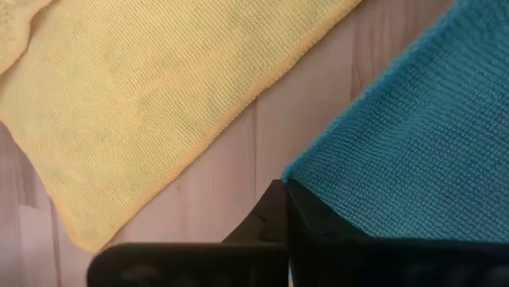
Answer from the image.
**Question:** Sorting detections by x descending, would the yellow towel at x=138, y=72 come after or before an object sitting exactly at the image centre?
**Answer:** after

**Question:** A puck slides from the yellow towel at x=138, y=72 horizontally toward the left border of the image. Will it go over the image's central vertical line?
**Answer:** no

**Question:** If the goal is to get the teal towel at x=403, y=164 farther from the photo's vertical midline, should I tap its right or left side?
**Answer:** left

